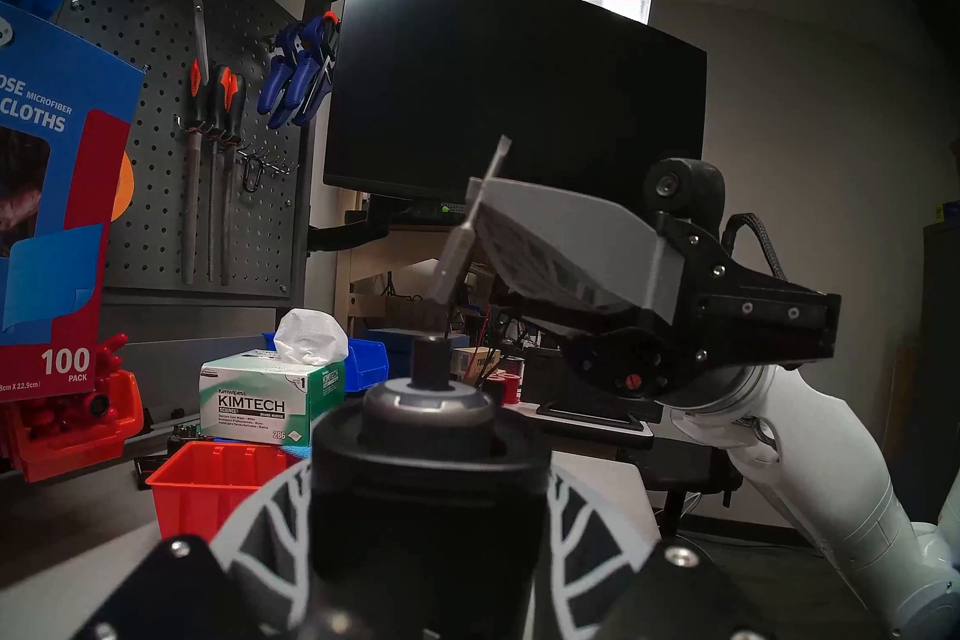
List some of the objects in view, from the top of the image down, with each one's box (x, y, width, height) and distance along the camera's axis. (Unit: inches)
blue plastic bin: [263, 332, 126, 61], 26.0 in
green white tissue box: [199, 350, 146, 97], 15.5 in
red plastic bin: [147, 441, 146, 101], 12.0 in

